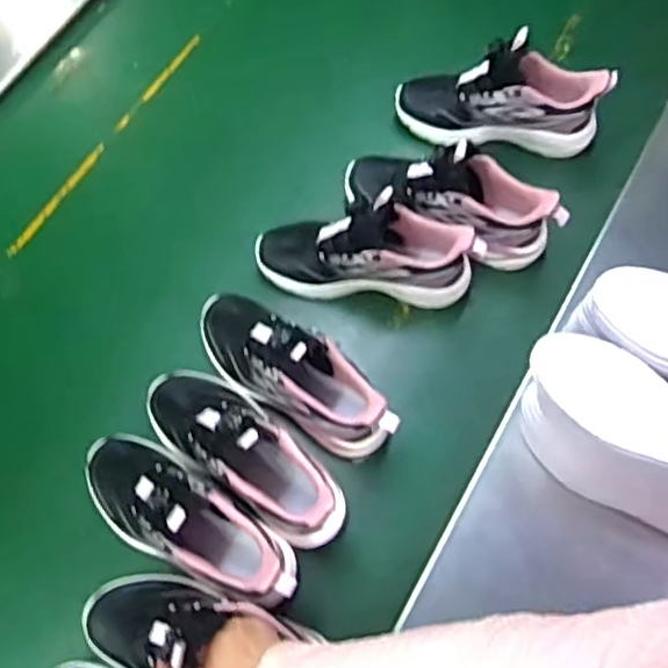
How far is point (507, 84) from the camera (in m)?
0.842
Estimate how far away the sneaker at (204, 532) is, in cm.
70.7
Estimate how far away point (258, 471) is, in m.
0.693
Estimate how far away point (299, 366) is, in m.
0.739
